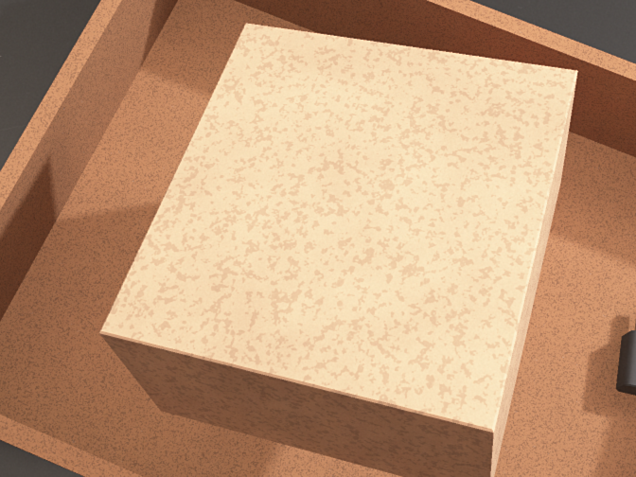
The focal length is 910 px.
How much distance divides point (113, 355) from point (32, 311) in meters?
0.050

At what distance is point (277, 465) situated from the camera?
47.6cm

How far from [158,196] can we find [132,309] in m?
0.181

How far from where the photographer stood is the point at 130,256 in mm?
509

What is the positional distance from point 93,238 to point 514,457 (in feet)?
0.847

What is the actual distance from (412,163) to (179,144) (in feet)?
0.675

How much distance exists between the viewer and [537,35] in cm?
48.6

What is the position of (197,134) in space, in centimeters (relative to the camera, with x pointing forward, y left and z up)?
(38.9, 5.1, 4.4)

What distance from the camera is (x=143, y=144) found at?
0.531m

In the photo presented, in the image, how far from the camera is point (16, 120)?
535 mm

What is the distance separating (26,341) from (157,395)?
0.129 metres

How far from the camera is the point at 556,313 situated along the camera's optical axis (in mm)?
511

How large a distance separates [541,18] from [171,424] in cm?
33.7

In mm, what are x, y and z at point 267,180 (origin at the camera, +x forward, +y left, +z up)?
(371, 21, 24)

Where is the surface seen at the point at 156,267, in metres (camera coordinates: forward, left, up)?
(0.357, 0.063, -0.011)

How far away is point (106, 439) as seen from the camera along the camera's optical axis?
1.559 ft

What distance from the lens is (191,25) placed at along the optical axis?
1.834ft

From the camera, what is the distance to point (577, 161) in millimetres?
543
